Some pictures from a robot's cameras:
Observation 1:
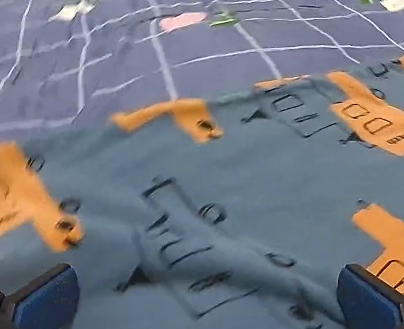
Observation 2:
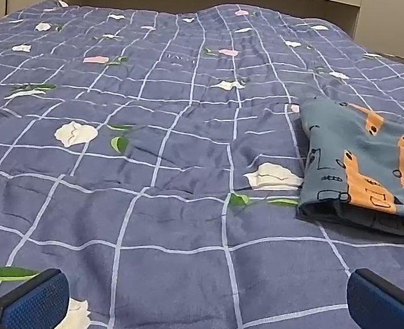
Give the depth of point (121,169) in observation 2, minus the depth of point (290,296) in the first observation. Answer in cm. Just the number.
21.7

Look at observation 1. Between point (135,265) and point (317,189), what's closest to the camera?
point (135,265)

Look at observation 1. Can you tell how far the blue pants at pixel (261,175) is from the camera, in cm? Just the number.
20.3

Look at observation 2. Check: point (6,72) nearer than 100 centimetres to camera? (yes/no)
Yes

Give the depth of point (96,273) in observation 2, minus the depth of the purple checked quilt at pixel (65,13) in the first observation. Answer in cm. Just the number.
-18.4

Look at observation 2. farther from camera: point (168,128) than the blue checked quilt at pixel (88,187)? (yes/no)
Yes

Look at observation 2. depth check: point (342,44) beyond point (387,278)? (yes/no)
Yes

